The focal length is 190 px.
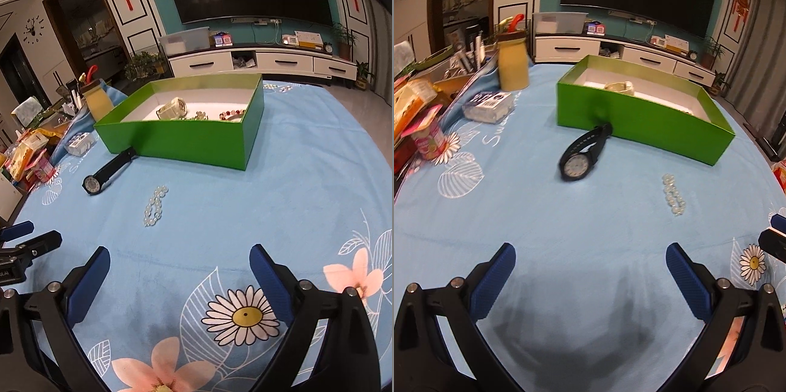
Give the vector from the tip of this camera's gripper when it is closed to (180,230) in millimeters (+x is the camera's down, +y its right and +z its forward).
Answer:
(1, -8, 77)

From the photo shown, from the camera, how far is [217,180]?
0.242m

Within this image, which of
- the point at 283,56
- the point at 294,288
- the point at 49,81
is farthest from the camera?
the point at 49,81

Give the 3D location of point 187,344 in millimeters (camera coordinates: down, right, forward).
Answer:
(134, -5, 127)

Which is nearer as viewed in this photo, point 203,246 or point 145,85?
point 203,246

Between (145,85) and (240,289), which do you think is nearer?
(240,289)

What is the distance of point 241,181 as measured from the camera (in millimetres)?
232

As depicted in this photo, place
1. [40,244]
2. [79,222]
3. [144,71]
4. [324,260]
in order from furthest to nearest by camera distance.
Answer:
[144,71] → [79,222] → [324,260] → [40,244]

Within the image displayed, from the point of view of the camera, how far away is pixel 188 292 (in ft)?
0.526

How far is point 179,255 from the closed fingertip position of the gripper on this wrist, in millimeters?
64

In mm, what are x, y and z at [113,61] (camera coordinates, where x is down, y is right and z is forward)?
(-2638, -1535, 2630)

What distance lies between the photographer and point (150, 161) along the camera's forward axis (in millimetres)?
298

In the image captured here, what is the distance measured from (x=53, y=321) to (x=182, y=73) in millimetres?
1968

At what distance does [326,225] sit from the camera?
0.168 meters

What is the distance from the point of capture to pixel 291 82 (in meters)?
1.469

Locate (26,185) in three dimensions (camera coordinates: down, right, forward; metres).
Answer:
(-0.031, -0.494, 0.372)

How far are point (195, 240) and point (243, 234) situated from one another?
0.052 m

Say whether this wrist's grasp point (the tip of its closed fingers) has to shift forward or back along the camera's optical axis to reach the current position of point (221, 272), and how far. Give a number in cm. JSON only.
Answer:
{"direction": "forward", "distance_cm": 3.8}

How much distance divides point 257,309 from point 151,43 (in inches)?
90.80

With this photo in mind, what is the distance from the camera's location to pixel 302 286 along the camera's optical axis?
7.0 cm

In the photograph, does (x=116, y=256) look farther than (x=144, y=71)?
No

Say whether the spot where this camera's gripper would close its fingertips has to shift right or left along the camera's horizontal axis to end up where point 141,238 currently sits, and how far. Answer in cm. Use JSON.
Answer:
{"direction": "left", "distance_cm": 5.5}

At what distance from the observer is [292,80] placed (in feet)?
4.742

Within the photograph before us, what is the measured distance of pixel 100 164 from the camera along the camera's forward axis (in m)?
0.331

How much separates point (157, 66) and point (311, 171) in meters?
1.980

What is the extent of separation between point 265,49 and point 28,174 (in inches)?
76.19

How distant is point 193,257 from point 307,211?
0.137 meters
